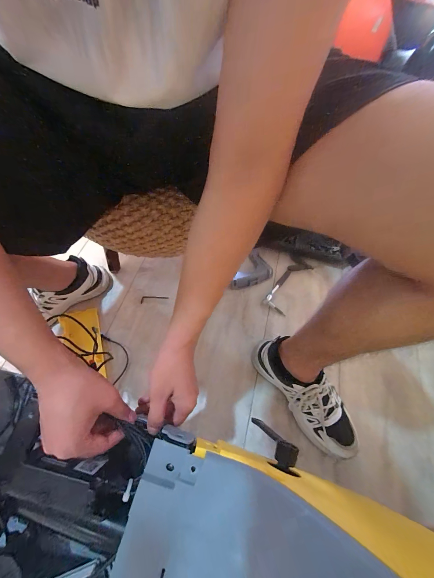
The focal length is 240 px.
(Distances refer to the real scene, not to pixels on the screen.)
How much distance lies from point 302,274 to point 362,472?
479mm

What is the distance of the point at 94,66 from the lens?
194 mm

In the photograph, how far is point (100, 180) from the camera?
14.62 inches

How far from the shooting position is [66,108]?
0.31 metres

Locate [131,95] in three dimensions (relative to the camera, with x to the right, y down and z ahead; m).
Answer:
(-0.077, -0.175, 0.215)

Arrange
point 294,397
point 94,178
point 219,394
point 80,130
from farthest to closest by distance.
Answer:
point 219,394 → point 294,397 → point 94,178 → point 80,130

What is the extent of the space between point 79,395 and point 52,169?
1.009 feet

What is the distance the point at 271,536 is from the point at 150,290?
22.34 inches

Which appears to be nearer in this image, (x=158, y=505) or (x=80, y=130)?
(x=158, y=505)

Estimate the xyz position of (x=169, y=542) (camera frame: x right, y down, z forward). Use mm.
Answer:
(-47, 253, 236)

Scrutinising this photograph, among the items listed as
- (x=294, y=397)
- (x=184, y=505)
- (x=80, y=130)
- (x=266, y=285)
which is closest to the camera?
(x=184, y=505)

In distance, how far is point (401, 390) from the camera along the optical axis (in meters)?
0.60

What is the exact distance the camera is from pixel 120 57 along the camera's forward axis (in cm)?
18.2

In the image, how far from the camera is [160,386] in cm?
31.1

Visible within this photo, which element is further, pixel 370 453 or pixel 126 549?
pixel 370 453

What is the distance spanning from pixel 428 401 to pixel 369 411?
14.8 cm

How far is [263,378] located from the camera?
0.57 metres

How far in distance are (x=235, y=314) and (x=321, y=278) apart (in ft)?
0.92

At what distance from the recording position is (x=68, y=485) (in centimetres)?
27.4

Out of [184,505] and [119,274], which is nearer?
[184,505]

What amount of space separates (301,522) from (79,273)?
61.2cm

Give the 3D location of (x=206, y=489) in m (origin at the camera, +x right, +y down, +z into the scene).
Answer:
(-0.011, 0.211, 0.251)

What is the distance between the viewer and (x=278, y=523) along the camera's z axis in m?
0.22
